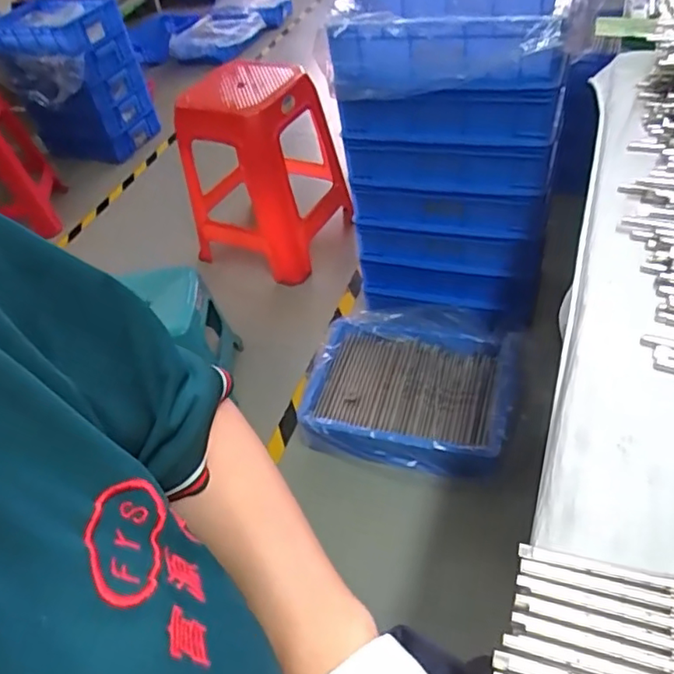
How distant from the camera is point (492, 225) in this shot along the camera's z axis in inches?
47.29

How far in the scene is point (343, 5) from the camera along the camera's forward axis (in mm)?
1130

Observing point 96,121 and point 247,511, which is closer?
point 247,511

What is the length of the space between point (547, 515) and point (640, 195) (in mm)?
333

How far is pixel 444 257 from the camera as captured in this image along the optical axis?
51.35 inches

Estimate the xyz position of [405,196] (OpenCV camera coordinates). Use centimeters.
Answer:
(14.6, -29.8, 124.2)

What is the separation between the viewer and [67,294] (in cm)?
26.6

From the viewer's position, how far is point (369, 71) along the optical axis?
1091 mm

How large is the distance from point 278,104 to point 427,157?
1.882 ft

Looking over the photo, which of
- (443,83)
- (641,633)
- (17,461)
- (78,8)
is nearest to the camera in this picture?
(17,461)

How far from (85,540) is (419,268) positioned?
47.88 inches

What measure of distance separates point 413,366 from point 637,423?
92.4 centimetres

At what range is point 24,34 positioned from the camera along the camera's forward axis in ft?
7.07

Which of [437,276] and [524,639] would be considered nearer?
[524,639]

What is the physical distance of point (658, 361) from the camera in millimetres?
401

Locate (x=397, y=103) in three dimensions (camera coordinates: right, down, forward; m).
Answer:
(0.113, -0.437, 1.097)

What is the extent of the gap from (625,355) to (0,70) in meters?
2.58

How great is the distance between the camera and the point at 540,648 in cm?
28.6

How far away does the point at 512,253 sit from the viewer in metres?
1.23

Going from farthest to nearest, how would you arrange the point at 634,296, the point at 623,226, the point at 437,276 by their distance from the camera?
the point at 437,276 > the point at 623,226 > the point at 634,296

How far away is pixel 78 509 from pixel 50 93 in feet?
7.80

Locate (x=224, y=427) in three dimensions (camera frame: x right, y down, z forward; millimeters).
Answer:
(-68, 55, 356)

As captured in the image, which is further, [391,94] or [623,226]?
[391,94]
